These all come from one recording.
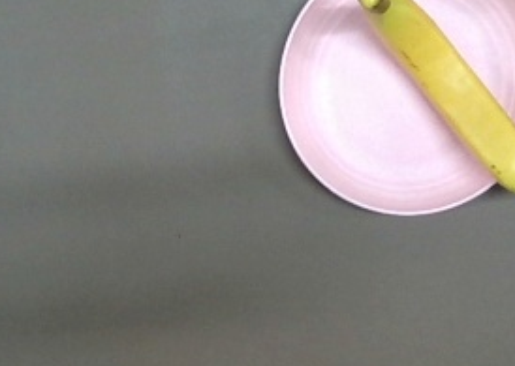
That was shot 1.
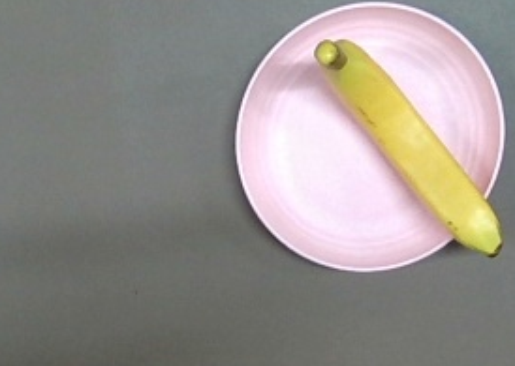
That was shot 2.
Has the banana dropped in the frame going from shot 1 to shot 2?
Yes
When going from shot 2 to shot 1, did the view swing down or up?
Down
